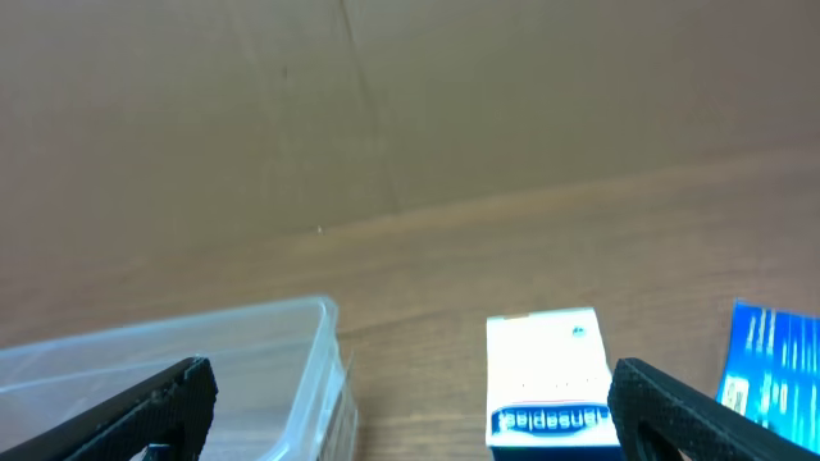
[INFO] the container at 269,345 forward separation from the fingertips along the tool axis (metres): 0.174
[INFO] the container at 269,345 left-right offset relative to the gripper (metres): 0.104 left
